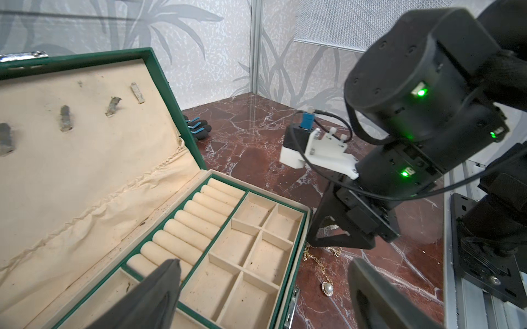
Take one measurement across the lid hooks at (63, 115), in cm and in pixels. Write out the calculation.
Actual span: about 2.4 cm
Edges: (62, 106), (67, 130)
Apparent span = sqrt((67 - 62)^2 + (130 - 106)^2) = 25 px
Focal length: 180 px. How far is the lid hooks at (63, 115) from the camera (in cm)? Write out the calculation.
Depth = focal length * actual span / apparent span = 180 * 2.4 / 25 = 17.3 cm
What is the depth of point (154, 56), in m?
0.255
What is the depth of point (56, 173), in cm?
18.0
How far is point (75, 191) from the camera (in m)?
0.192
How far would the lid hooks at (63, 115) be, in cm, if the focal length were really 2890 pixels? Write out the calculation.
Depth = focal length * actual span / apparent span = 2890 * 2.4 / 25 = 277.4 cm
